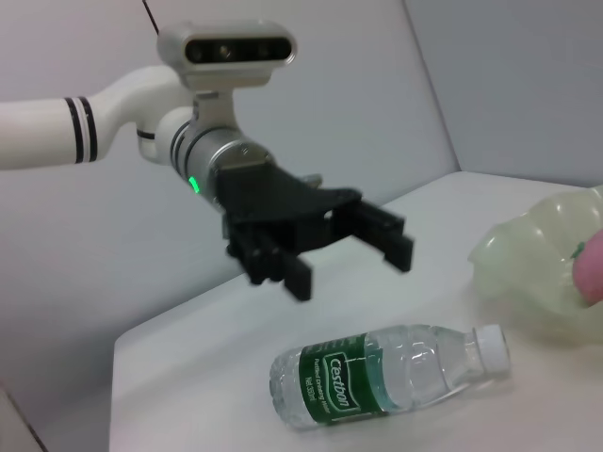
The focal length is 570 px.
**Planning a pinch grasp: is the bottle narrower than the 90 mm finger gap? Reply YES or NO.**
YES

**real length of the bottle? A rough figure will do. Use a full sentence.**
End to end, the bottle spans about 179 mm.

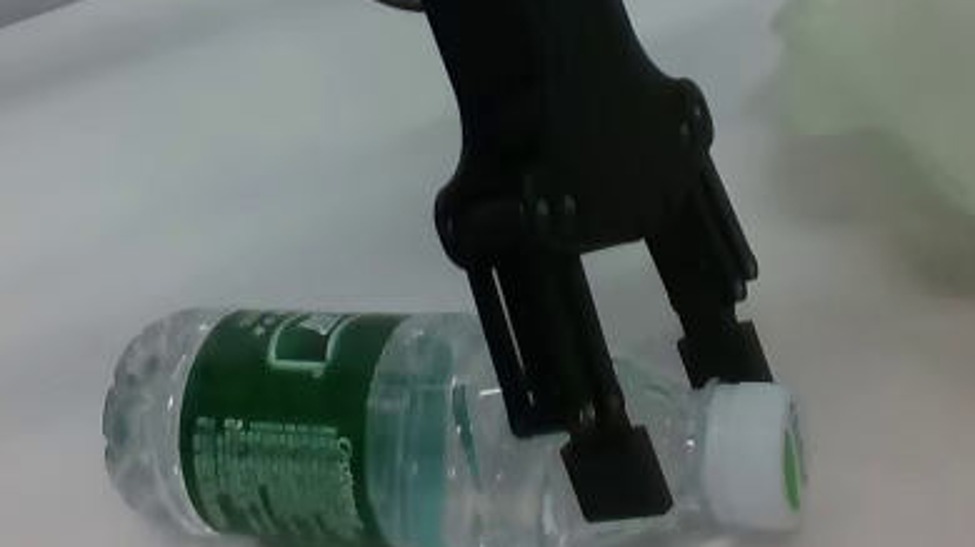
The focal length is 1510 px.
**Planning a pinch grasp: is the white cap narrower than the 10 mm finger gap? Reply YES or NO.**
NO

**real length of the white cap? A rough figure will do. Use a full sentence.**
End to end, the white cap spans about 35 mm.

